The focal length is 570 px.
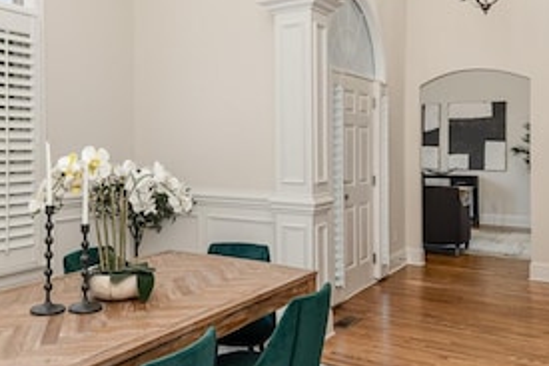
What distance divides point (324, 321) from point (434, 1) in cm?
558

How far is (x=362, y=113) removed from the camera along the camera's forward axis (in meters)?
5.79

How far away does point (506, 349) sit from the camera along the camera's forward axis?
4359mm

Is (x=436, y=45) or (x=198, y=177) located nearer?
(x=198, y=177)

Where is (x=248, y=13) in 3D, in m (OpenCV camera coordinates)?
(-0.22, -1.33, 4.39)

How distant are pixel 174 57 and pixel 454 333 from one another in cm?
310

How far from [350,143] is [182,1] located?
2.02m

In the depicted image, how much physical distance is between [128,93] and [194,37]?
2.54 ft

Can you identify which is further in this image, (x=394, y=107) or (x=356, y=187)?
(x=394, y=107)

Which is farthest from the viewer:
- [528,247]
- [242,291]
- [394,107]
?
[528,247]

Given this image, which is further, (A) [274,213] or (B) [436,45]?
(B) [436,45]

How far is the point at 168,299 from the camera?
7.58ft

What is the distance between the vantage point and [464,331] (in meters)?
4.72

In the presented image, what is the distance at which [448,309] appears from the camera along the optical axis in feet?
17.5

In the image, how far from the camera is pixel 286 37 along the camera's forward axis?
4184 mm

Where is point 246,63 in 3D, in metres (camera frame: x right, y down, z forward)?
(-0.24, -0.94, 4.41)

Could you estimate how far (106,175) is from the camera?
2.18 metres

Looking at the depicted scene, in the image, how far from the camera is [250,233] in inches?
175

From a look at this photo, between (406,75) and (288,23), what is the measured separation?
3.29 metres

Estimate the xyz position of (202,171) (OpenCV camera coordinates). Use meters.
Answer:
(-0.61, -0.11, 4.63)

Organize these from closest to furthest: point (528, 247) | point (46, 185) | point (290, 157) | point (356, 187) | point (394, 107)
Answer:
point (46, 185), point (290, 157), point (356, 187), point (394, 107), point (528, 247)

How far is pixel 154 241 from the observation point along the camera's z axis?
485 centimetres

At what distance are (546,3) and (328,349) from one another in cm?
449
